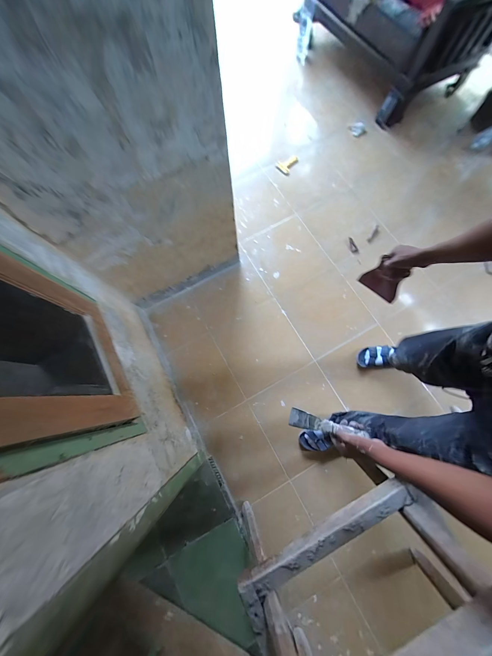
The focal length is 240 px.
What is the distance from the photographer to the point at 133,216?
0.776 m

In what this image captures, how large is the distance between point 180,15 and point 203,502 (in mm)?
1445

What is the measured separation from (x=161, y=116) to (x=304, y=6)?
71.06 inches

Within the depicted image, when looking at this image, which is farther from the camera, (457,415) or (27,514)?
(457,415)

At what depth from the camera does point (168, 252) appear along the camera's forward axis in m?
1.004

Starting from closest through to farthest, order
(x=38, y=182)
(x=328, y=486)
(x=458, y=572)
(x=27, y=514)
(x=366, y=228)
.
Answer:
(x=27, y=514) < (x=458, y=572) < (x=38, y=182) < (x=328, y=486) < (x=366, y=228)

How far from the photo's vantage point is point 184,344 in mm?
1245

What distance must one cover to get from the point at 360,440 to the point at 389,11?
7.961 ft

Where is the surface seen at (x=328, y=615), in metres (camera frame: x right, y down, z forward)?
(0.314, 1.099, 0.929)

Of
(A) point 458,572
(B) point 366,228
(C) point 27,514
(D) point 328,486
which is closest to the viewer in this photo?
(C) point 27,514

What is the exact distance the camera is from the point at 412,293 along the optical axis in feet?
4.249

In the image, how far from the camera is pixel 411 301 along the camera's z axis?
4.300 ft

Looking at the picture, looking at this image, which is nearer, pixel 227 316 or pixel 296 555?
pixel 296 555

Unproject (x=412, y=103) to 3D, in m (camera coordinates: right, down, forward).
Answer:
(1.068, -1.437, 1.560)

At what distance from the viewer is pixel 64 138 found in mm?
527

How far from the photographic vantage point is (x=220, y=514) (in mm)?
1027

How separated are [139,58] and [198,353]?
100.8 cm

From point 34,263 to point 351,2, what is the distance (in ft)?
7.258

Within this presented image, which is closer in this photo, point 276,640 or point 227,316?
point 276,640

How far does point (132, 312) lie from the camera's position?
45.51 inches

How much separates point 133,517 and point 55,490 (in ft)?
0.615

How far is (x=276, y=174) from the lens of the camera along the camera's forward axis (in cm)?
144.2

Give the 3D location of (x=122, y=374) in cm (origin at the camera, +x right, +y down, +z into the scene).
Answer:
(-37.8, 14.1, 74.5)
